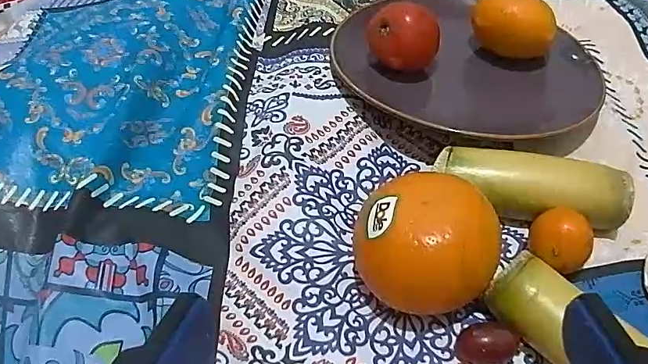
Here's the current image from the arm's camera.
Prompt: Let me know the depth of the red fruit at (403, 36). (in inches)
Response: Estimated at 11.8 in.

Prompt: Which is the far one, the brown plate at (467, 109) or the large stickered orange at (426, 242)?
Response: I'd go with the brown plate.

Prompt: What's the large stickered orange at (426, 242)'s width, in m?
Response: Best guess: 0.064 m.

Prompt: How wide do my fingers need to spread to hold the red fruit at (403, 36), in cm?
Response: The red fruit at (403, 36): about 5.0 cm.

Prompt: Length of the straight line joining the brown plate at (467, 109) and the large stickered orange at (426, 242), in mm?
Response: About 133 mm, straight-line.

